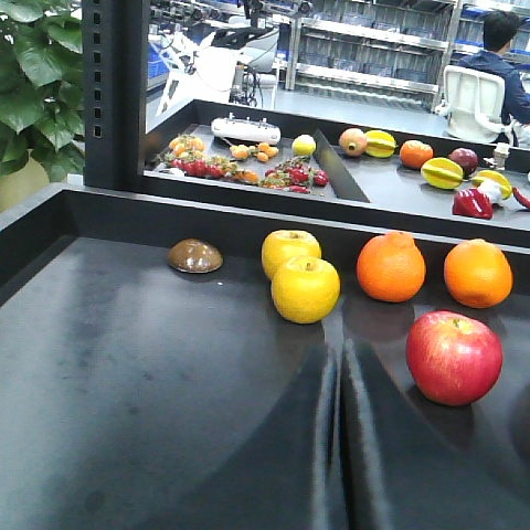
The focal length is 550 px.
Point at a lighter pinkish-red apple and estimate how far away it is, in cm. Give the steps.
Pixel: (452, 356)
Opposite edges: (407, 348), (501, 371)
Size in pixels = √((501 − 407)² + (371 − 348)²) = 97 px
Actual size ≈ 9.7 cm
Depth = focal length × actual size ÷ size in pixels = 550 × 9.7 ÷ 97 = 55.0 cm
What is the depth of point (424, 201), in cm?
123.4
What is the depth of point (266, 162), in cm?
132.4
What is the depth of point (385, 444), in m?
0.078
